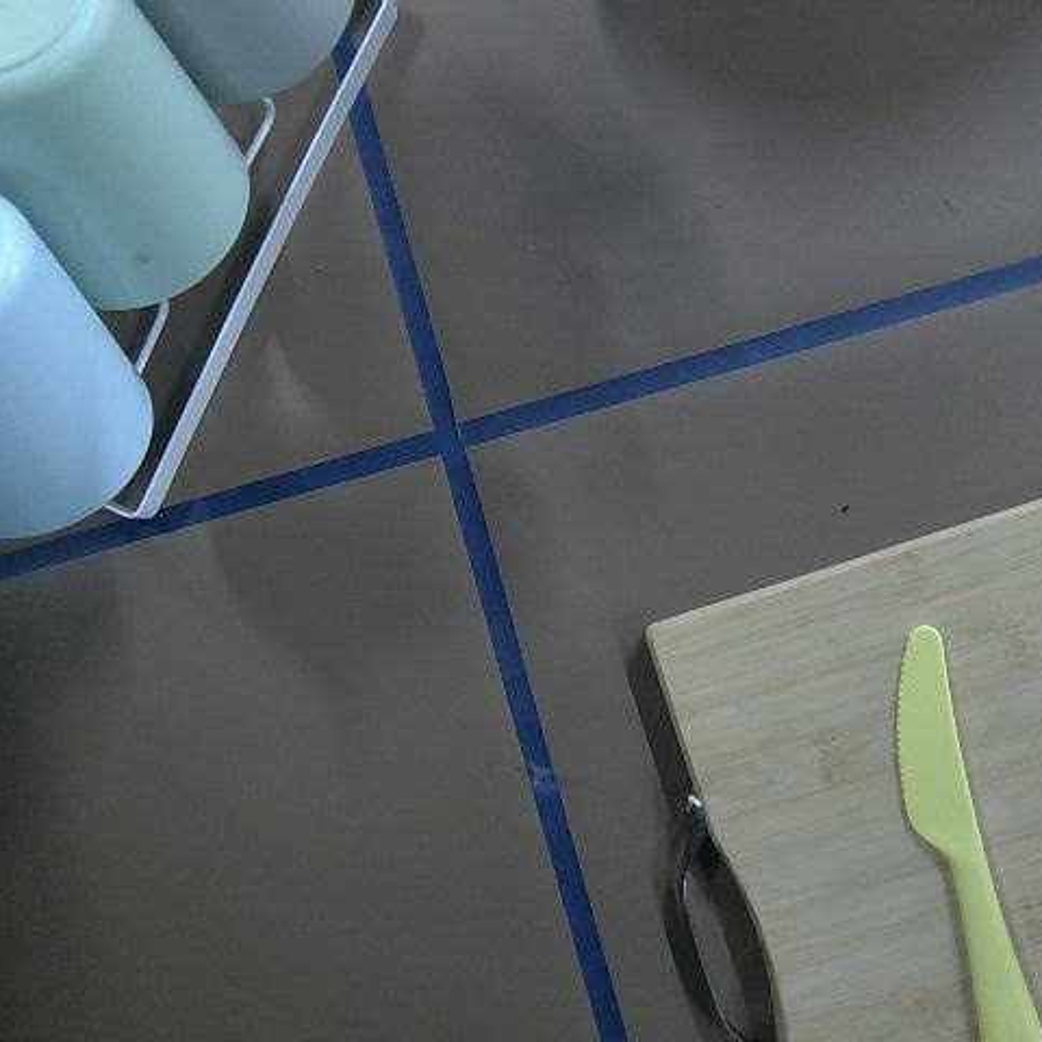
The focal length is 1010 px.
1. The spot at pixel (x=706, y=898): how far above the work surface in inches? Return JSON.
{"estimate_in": 0.0}
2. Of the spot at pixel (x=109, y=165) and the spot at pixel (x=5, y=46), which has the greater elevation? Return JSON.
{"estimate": "spot at pixel (x=5, y=46)"}
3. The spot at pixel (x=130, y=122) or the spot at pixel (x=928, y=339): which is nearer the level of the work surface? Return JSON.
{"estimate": "spot at pixel (x=928, y=339)"}
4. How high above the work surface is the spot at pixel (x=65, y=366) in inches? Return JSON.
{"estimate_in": 4.8}
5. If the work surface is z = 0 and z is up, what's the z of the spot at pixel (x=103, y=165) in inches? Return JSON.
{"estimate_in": 5.2}
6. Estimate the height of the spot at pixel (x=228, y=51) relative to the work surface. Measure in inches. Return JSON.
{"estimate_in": 4.1}
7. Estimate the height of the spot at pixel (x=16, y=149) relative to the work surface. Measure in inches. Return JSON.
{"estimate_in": 5.7}
